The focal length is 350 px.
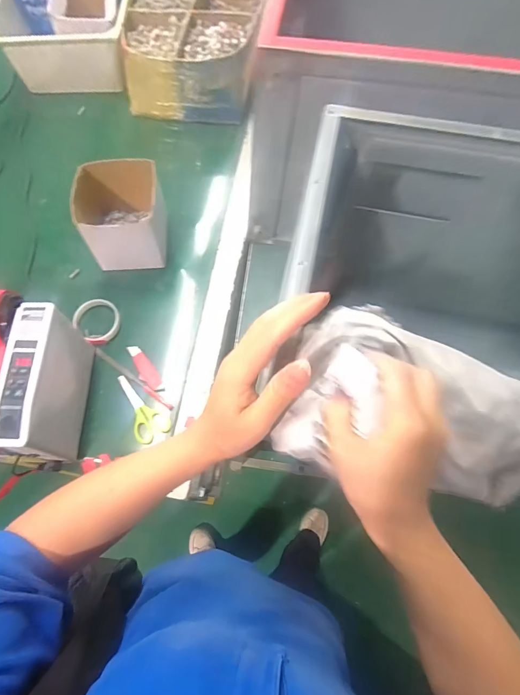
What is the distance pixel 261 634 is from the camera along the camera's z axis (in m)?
0.243

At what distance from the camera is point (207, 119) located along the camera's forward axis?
0.869m

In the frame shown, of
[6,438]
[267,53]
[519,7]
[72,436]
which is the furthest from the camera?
[519,7]

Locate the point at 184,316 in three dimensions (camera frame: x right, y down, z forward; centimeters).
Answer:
(-14.5, -4.8, 65.4)

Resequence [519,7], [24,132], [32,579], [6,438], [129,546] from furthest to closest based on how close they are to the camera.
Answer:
[129,546] > [24,132] > [519,7] > [6,438] > [32,579]

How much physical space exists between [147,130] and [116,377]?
24.41 inches

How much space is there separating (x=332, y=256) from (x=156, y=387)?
0.344m

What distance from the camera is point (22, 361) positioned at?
17.59 inches

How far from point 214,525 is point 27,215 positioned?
1.026 m

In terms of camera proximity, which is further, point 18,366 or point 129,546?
point 129,546

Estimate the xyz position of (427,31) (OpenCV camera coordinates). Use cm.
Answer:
(25.8, -48.8, 68.7)

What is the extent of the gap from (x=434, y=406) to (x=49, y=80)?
3.423 feet

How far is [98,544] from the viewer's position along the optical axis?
0.801 feet

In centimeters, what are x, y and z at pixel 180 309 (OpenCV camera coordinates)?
(-15.3, -6.0, 66.0)

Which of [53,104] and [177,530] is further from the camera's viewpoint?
[177,530]

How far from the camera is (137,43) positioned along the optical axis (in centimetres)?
81.9

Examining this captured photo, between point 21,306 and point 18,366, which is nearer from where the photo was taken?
point 18,366

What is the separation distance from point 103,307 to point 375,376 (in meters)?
0.566

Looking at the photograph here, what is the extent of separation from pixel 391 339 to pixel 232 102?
2.491 feet

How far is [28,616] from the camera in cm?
19.9

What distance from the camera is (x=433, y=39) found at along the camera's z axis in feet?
2.266

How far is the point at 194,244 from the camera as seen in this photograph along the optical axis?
2.397ft

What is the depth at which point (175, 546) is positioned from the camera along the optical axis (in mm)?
1076
